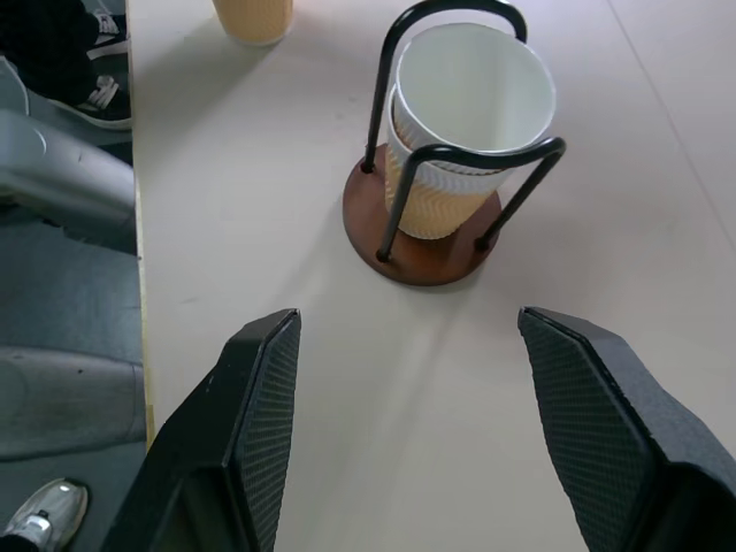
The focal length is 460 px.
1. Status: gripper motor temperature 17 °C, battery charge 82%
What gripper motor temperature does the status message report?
17 °C
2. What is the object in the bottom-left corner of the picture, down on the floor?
A light-coloured shoe
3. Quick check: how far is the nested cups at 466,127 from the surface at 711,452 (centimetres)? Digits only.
22.0
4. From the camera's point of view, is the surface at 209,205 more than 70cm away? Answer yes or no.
No.
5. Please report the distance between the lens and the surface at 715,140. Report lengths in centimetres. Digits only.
35.8
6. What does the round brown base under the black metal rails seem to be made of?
Wood
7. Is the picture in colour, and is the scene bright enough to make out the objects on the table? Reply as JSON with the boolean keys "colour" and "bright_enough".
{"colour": true, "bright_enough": true}
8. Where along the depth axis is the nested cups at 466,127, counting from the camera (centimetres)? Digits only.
25.2
